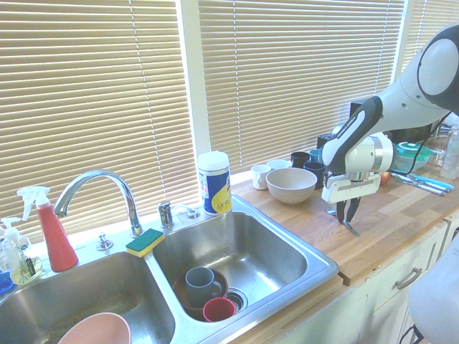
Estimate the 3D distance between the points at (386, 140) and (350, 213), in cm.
30.6
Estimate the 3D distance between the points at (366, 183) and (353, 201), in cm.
6.7
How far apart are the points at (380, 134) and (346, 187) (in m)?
0.193
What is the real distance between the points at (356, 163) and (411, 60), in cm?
27.5
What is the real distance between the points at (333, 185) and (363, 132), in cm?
25.9
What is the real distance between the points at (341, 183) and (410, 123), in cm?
32.4
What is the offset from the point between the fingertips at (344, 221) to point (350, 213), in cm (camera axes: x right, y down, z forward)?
1.6, -3.0, -0.7
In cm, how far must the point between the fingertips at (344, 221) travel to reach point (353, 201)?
8.1
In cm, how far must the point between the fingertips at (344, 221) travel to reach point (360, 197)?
9.8
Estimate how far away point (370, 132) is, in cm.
59.7
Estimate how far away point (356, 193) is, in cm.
87.8
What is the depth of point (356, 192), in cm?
87.8
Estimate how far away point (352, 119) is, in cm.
62.7
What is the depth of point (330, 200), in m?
0.851
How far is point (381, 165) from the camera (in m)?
0.710
